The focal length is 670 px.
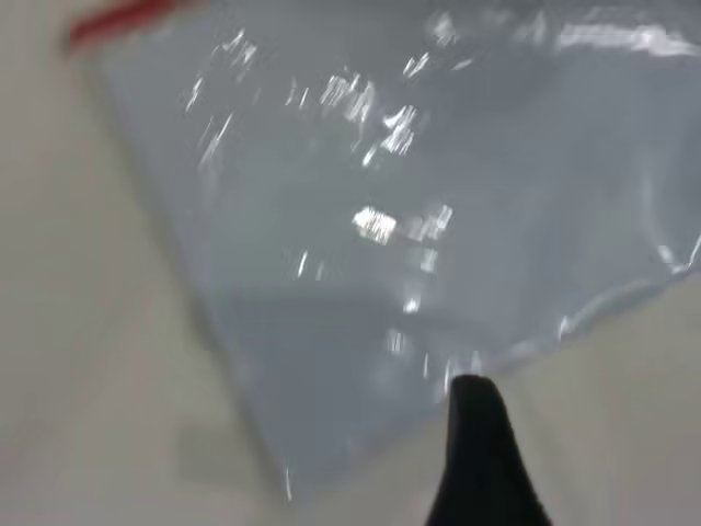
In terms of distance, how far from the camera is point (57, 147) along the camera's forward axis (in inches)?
13.26

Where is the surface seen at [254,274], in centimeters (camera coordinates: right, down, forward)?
(-5.3, 0.2, 34.1)

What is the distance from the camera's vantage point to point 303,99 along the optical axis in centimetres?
34.9

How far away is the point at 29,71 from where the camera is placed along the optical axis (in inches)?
13.32

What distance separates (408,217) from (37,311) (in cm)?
18.9

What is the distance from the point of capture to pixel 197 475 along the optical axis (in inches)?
13.02

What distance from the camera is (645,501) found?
350 millimetres

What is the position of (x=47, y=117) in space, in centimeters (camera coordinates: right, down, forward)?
(-15.5, -7.6, 33.8)

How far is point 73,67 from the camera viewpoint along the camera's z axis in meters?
0.34

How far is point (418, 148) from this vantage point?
0.35m

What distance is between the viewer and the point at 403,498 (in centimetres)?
33.9

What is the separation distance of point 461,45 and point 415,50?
0.082 ft

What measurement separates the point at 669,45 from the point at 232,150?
0.24 m

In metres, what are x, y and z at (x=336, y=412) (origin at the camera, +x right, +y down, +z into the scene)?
(-0.011, 0.072, 0.340)

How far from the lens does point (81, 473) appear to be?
326 mm

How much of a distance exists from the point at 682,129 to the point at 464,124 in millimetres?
117

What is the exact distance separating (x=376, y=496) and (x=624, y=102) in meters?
0.24

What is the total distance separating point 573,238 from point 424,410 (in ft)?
0.39
